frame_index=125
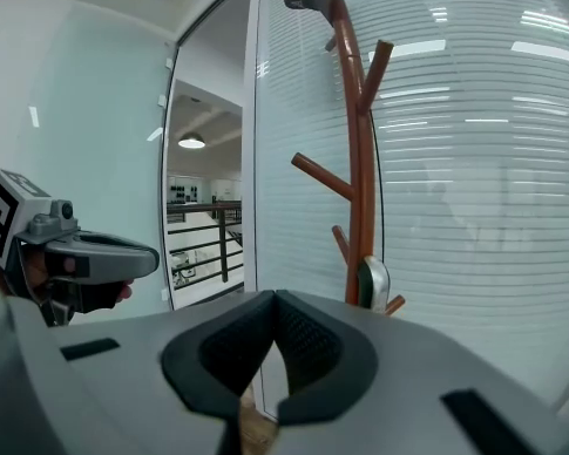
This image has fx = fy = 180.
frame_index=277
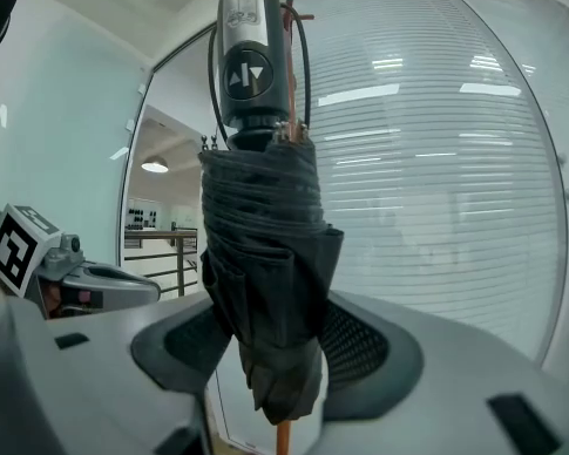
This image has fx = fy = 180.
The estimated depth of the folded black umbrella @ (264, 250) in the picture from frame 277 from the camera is 2.6 inches.
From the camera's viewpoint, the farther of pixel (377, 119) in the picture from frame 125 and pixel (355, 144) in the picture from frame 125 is pixel (377, 119) in the picture from frame 125.
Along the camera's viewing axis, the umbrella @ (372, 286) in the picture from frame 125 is 7.3 inches out.
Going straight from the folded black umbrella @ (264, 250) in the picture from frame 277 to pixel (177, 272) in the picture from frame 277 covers 81.1 inches.
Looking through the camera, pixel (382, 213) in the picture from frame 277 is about 14.2 inches away.
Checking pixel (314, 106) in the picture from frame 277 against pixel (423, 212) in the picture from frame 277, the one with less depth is pixel (423, 212) in the picture from frame 277.
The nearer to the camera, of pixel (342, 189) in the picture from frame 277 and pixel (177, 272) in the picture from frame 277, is pixel (342, 189) in the picture from frame 277.
